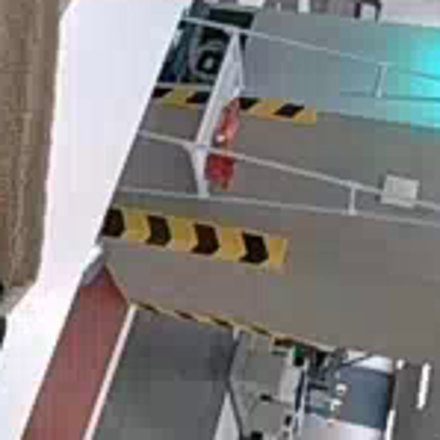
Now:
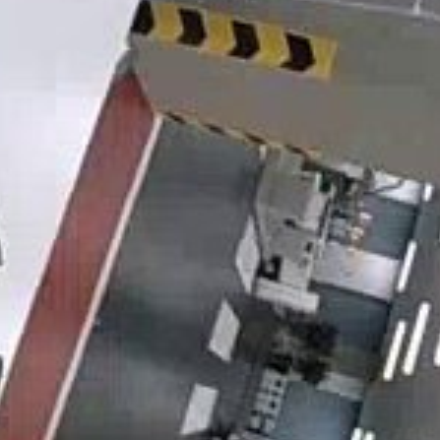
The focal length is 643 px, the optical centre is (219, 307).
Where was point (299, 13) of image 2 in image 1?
[252, 216]
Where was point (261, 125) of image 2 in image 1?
[227, 311]
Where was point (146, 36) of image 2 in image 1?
[117, 239]
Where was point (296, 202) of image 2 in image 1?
[271, 376]
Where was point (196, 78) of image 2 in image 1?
[164, 272]
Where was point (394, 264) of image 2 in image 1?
[375, 432]
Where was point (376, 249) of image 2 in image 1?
[356, 419]
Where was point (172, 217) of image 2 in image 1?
[148, 398]
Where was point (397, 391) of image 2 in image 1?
out of view
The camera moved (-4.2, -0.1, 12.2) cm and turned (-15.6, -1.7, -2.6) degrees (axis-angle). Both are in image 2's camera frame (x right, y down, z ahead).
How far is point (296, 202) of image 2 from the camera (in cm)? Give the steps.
Match in image 1: (271, 376)
Lens distortion: small
Without the rotation = (271, 376) rotated by (15.6, 1.7, 2.6) degrees = (292, 202)
Shift in x = 292 - 296 = -4 px, too small to triangulate
Depth by eye: about 681.9 cm
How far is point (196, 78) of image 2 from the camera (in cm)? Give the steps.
Match in image 1: (164, 272)
Lens distortion: small
Without the rotation = (164, 272) rotated by (15.6, 1.7, 2.6) degrees = (187, 87)
Shift in x = 187 - 196 = -9 px, too small to triangulate
Depth by eye: about 244.6 cm
